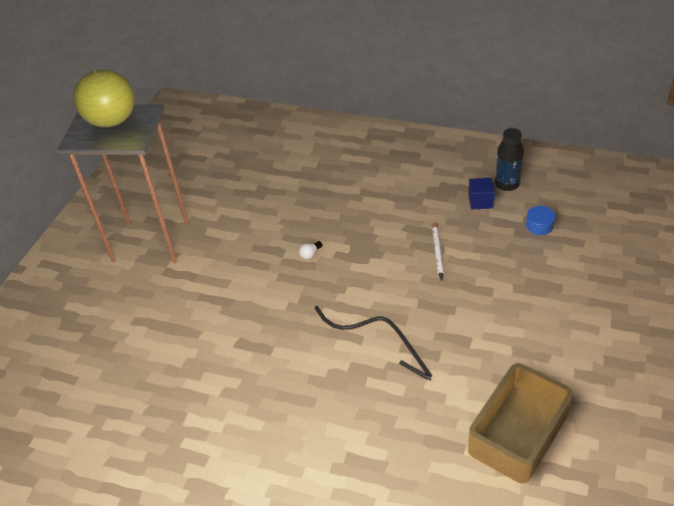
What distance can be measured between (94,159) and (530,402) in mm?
2083

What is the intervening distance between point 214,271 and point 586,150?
2.277ft

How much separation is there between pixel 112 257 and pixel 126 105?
27.9 centimetres

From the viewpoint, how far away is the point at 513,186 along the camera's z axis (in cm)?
135.1

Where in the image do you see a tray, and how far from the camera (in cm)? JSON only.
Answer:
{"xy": [520, 422], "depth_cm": 104.0}

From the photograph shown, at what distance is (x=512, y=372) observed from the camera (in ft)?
3.415

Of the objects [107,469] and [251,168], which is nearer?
[107,469]

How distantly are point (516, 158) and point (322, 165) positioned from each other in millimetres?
349

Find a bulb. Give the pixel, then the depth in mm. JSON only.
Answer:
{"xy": [309, 250], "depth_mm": 1262}

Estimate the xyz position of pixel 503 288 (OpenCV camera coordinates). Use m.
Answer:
(0.255, 0.054, 1.206)

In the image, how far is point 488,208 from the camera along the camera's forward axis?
1.330m

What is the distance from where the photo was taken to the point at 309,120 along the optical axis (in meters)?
1.537

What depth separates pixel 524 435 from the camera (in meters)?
1.026

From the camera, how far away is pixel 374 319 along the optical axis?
1177mm

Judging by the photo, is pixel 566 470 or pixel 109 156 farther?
pixel 109 156

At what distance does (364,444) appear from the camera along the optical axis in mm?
1040

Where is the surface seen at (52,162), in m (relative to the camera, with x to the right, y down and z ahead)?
(-0.967, -0.309, 2.766)

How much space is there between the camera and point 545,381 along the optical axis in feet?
3.383

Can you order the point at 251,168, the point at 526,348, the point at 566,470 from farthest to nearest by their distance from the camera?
the point at 251,168, the point at 526,348, the point at 566,470
